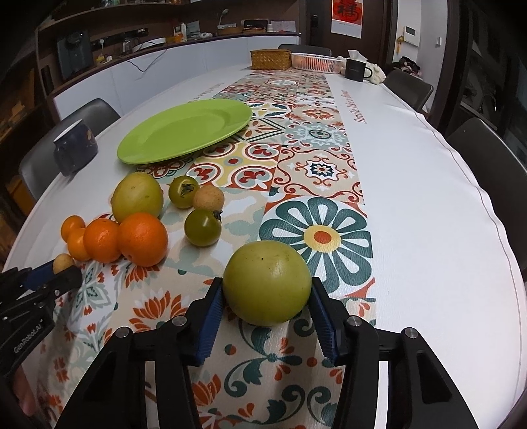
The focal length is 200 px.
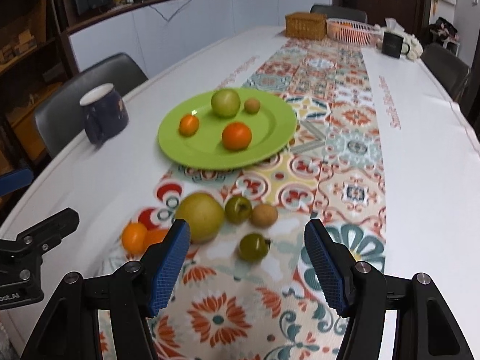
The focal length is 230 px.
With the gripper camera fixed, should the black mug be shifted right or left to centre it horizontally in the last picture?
right
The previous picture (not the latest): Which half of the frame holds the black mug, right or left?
right
